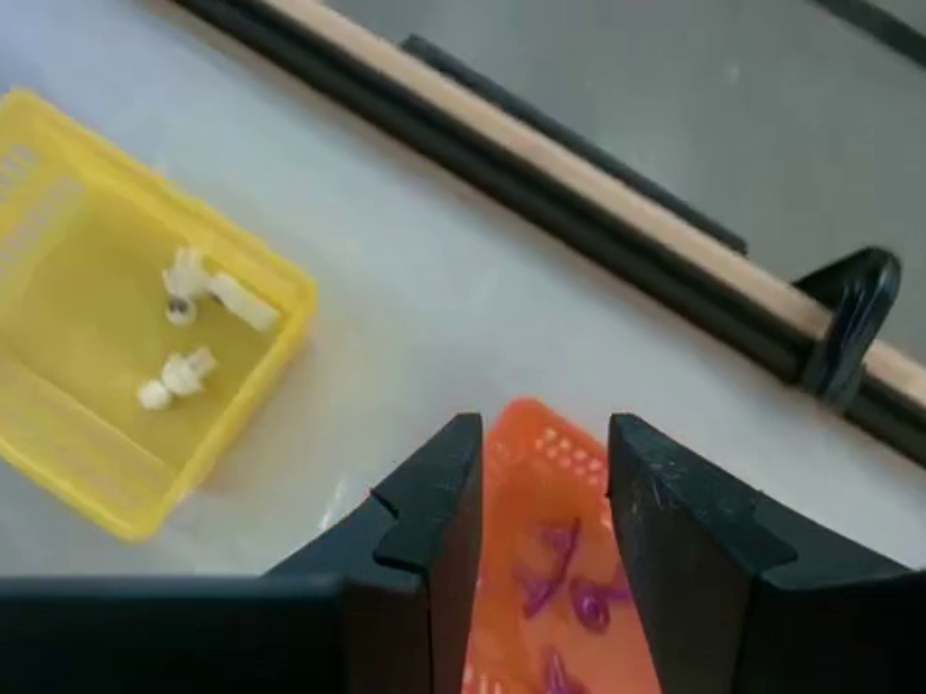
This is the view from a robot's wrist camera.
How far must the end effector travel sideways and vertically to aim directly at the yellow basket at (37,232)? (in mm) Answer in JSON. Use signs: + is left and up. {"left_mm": 217, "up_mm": 5}
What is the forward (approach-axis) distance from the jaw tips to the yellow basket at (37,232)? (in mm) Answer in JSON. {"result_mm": 180}
